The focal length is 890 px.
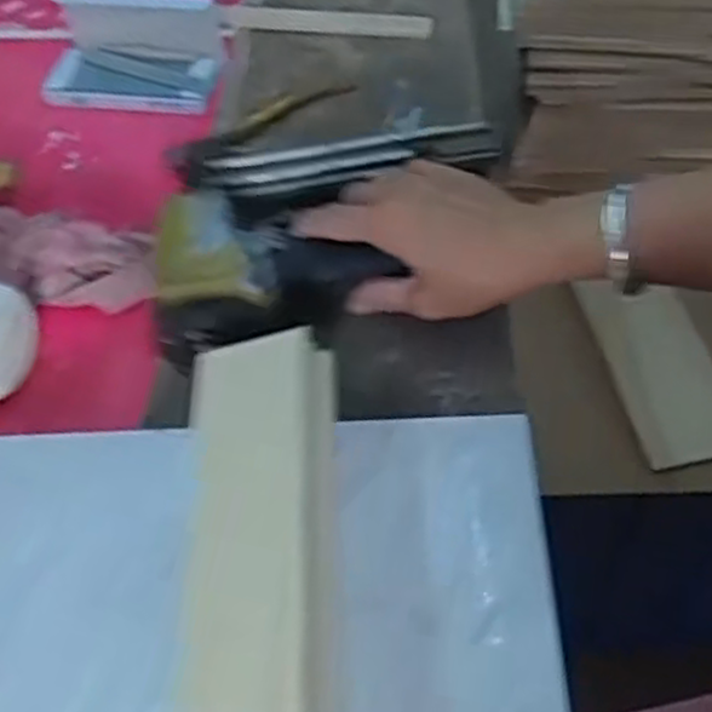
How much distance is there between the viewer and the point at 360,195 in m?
0.523

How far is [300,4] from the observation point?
757mm

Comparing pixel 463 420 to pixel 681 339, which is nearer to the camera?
pixel 463 420

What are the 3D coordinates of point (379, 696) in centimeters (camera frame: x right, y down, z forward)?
(1.2, 14.6, 40.4)

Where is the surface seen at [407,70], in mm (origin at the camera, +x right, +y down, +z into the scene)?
(41, -232, 704)

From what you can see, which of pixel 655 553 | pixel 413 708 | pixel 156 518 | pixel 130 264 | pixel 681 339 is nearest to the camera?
pixel 413 708

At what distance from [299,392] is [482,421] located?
10.2 centimetres

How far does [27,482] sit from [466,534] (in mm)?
225

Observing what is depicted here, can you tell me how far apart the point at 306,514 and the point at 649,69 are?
0.605 meters

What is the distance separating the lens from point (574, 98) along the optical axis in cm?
86.2

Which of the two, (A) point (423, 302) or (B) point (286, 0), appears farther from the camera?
(B) point (286, 0)

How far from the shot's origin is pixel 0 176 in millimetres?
631

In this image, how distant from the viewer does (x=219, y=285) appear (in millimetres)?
504

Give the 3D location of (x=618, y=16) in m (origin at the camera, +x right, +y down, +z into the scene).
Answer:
(0.244, -0.317, 0.784)

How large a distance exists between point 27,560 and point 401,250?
0.787 feet

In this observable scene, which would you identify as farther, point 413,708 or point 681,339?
point 681,339

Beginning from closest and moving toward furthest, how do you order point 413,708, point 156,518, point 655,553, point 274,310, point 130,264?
point 413,708, point 156,518, point 274,310, point 130,264, point 655,553

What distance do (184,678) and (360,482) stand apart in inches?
4.84

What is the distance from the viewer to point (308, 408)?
47.5cm

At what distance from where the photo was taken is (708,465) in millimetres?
768

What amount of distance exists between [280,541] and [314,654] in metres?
0.053

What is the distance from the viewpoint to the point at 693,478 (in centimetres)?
76.2

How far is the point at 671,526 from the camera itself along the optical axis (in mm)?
894
